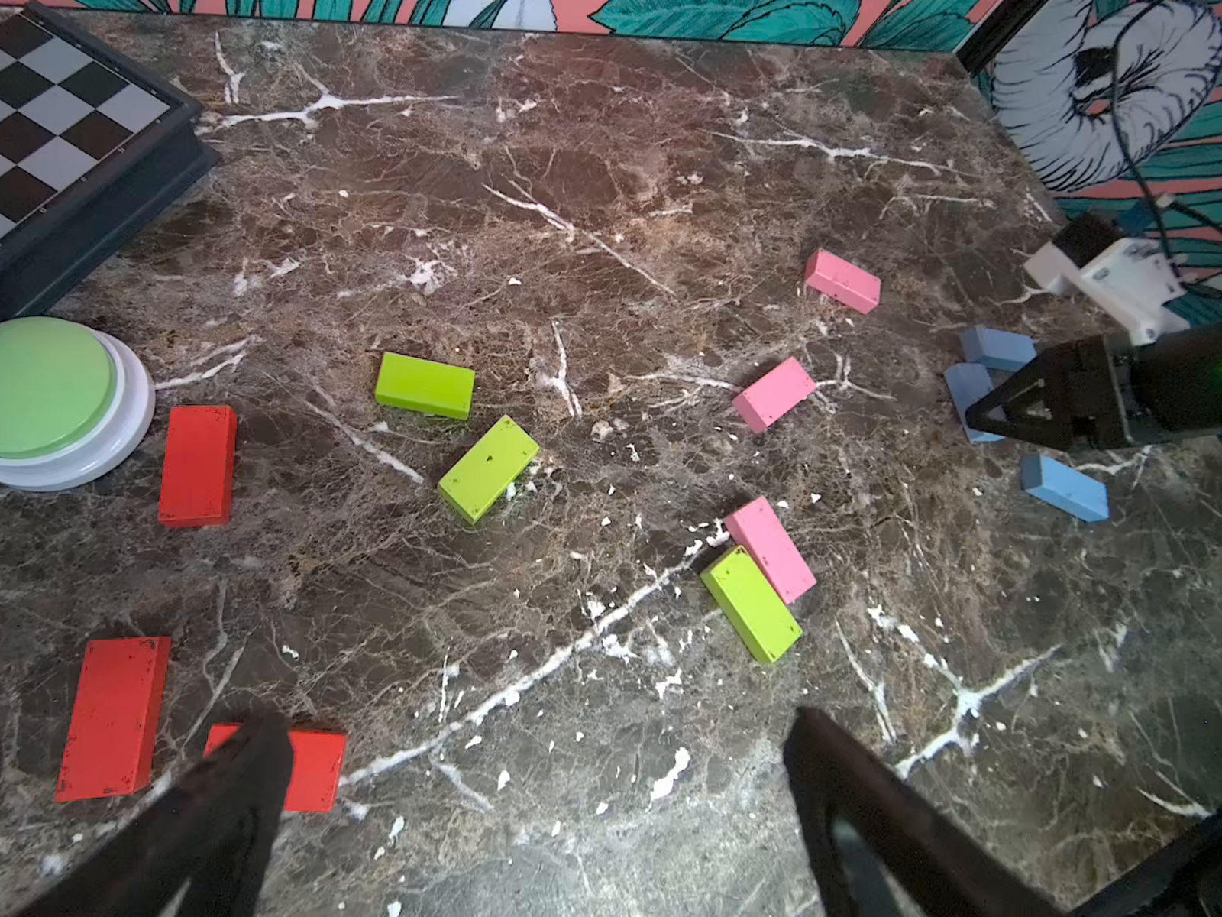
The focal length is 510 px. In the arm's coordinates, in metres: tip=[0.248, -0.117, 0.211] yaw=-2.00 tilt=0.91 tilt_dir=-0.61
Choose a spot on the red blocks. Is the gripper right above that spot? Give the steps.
Red blocks: pixel (199, 464)
Going straight down, the gripper lands at: (450, 704)
Offset right in the image ≈ -0.142 m
Offset up in the image ≈ 0.110 m
Image right, in the arm's axes = (cos(yaw), sin(yaw)) = (cos(-2.00), sin(-2.00)) = (-0.416, -0.909)
Image up, in the arm's axes = (-sin(yaw), cos(yaw)) = (0.909, -0.416)
Move = offset right × image right + offset up × image up = -0.142 × (-0.416, -0.909) + 0.110 × (0.909, -0.416) = (0.159, 0.083) m
Goal = tip + move = (0.248, -0.117) + (0.159, 0.083) = (0.407, -0.034) m
Distance to move = √(0.159² + 0.083²) = 0.179 m
Lined up (within 0.02 m)? 0.179 ≥ 0.02, so no
